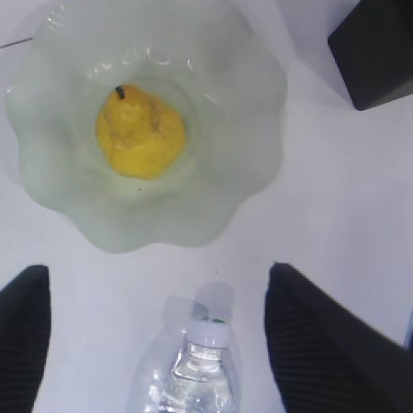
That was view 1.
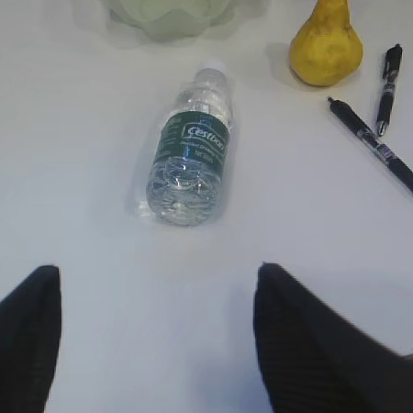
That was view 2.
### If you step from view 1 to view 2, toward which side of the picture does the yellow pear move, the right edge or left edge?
right edge

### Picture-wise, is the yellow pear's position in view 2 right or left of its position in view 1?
right

